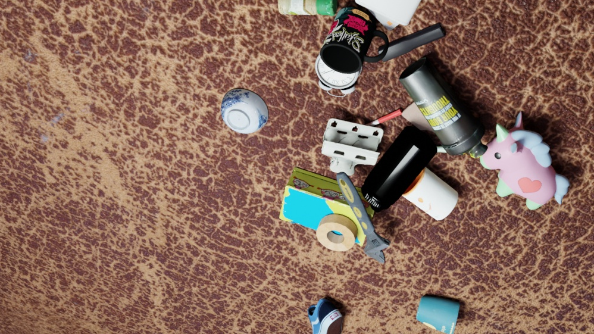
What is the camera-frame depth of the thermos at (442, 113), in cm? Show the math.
Edges: (413, 62), (477, 157)
Physical size across the line of sight ≈ 23.1 cm
Size in the image = √((477 − 413)² + (157 − 62)²) = 115 px
Focal length ≈ 550 px
Distance = focal length × physical size / size in the image = 550 × 23.1 / 115 = 110.5 cm
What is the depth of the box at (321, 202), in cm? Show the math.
Edges: (280, 209), (365, 237)
Physical size across the line of sight ≈ 21.6 cm
Size in the image = √((365 − 280)² + (237 − 209)²) = 89 px
Distance = focal length × physical size / size in the image = 550 × 21.6 / 89 = 133.5 cm
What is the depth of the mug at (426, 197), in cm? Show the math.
Edges: (413, 180), (452, 210)
Physical size across the line of sight ≈ 11.0 cm
Size in the image = √((452 − 413)² + (210 − 180)²) = 49 px
Distance = focal length × physical size / size in the image = 550 × 11.0 / 49 = 123.5 cm
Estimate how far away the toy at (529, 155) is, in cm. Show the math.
Edges: (497, 124), (543, 205)
Physical size across the line of sight ≈ 19.2 cm
Size in the image = √((543 − 497)² + (205 − 124)²) = 93 px
Distance = focal length × physical size / size in the image = 550 × 19.2 / 93 = 113.5 cm
